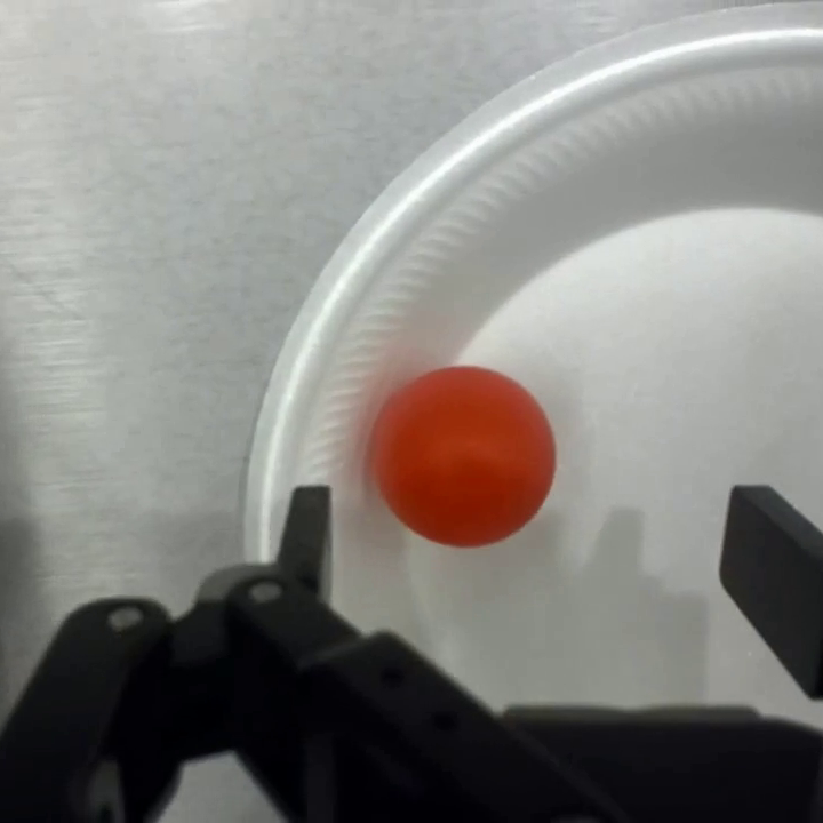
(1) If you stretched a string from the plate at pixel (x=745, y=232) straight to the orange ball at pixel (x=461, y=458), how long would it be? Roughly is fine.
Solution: ~0.09 metres.
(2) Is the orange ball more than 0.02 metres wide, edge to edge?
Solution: Yes.
